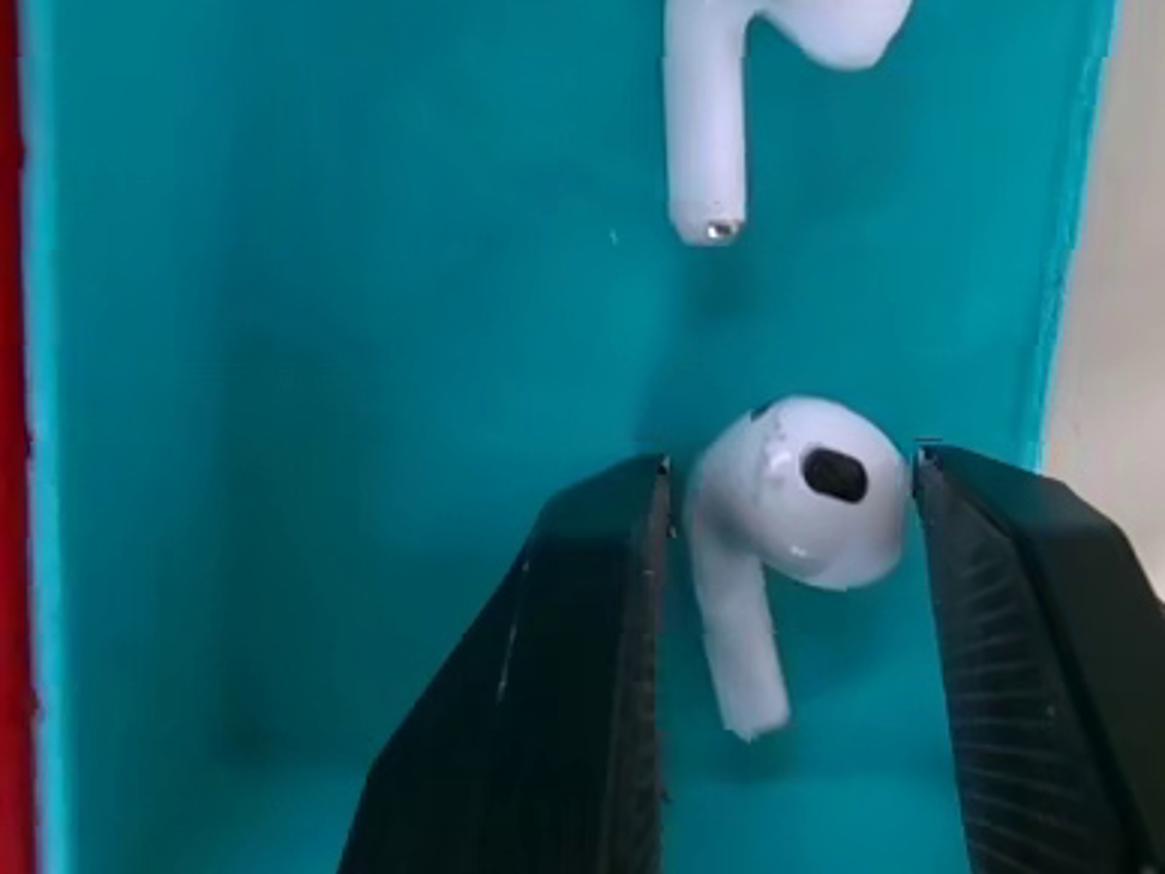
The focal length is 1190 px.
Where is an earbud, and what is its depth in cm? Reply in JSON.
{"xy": [800, 491], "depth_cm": 9.6}
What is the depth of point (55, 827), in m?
0.084
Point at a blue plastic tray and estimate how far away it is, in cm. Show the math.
Pixel: (367, 289)
Opposite edges: (31, 363), (1049, 363)
Apparent size = 1049 − 31 = 1018 px
Physical size ≈ 8.8 cm
Distance = focal length × physical size / apparent size = 1190 × 8.8 / 1018 = 10.3 cm
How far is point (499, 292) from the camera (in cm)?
10.9
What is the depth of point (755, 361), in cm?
11.4
